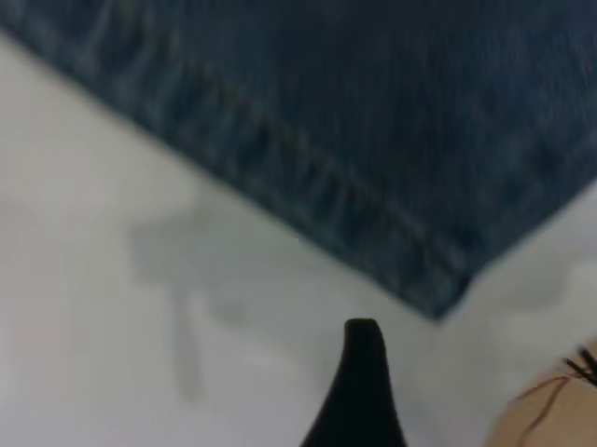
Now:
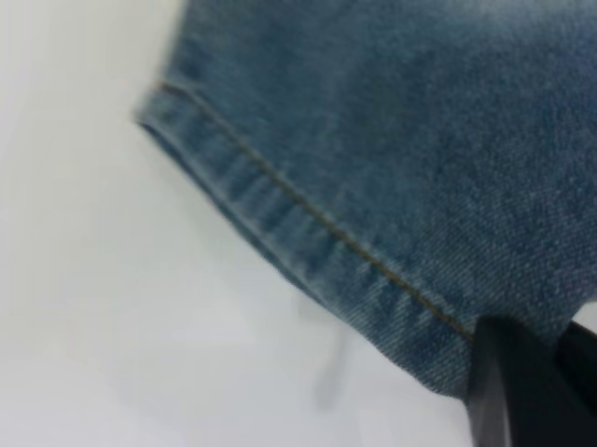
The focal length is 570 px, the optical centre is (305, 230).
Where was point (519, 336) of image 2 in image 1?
on the gripper
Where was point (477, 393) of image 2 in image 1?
on the gripper
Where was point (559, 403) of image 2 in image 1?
on the gripper
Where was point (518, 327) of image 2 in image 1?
on the gripper
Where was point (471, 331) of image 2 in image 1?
on the gripper
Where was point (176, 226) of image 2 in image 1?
out of view
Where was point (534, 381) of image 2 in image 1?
on the gripper
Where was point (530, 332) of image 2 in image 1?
on the gripper
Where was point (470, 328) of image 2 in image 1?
on the gripper
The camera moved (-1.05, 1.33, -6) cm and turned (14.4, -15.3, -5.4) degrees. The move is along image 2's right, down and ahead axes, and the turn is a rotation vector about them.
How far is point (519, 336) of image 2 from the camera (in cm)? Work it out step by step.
Same point in image 1: it moves with the camera, so can't triangulate
Depth by eye ≈ 11.5 cm
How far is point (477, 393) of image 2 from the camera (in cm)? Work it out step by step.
Same point in image 1: it moves with the camera, so can't triangulate
Depth by eye ≈ 11.4 cm
